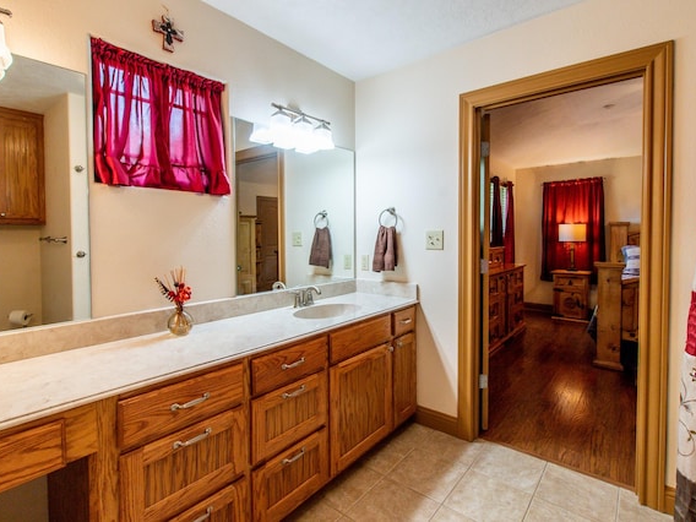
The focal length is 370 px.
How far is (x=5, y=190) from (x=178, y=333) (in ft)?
2.53

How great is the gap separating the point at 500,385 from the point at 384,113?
2353mm

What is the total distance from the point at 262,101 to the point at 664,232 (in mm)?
2079

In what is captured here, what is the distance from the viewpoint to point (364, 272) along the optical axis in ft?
8.75

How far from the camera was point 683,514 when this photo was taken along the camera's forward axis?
1360 millimetres

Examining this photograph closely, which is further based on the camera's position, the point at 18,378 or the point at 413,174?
the point at 413,174

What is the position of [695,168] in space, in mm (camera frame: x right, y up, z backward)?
(1460, 389, -1515)

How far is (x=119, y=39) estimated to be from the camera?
1529 mm

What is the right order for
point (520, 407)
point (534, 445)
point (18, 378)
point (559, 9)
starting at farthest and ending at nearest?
point (520, 407) > point (534, 445) > point (559, 9) > point (18, 378)

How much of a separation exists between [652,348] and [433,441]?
1.26 metres

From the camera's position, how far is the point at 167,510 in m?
1.18

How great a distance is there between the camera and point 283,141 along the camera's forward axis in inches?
83.7

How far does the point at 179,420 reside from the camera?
3.92ft

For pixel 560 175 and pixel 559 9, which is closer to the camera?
pixel 559 9

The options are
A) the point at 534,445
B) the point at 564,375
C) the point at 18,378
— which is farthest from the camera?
the point at 564,375

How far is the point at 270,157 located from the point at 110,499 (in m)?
1.69

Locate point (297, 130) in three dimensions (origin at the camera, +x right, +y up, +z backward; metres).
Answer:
(-0.30, 0.77, -2.18)

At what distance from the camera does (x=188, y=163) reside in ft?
5.73

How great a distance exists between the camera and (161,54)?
165cm

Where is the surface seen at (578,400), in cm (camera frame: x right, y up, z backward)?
(175, -105, -274)

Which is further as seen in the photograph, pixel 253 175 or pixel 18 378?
pixel 253 175

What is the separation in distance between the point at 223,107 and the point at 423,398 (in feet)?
6.93

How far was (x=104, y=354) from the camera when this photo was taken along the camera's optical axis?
1.34 metres
